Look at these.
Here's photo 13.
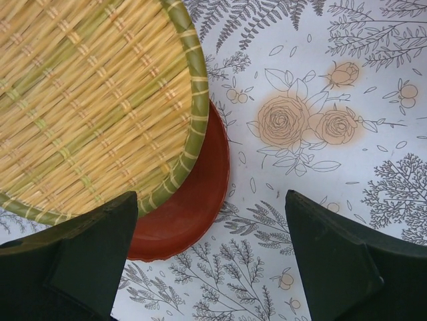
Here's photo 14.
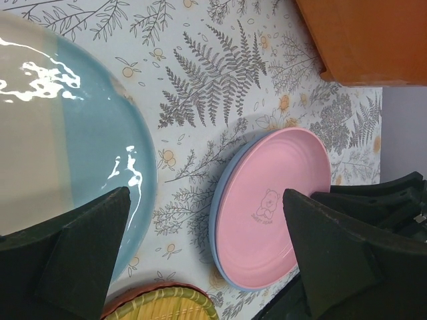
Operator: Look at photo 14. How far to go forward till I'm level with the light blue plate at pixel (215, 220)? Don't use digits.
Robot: Four centimetres
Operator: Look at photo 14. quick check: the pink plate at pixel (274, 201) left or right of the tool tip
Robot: Right
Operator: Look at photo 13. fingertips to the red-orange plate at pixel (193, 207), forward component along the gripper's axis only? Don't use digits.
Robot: Four centimetres
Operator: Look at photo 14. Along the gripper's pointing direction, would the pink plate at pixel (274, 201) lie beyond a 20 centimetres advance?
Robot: No
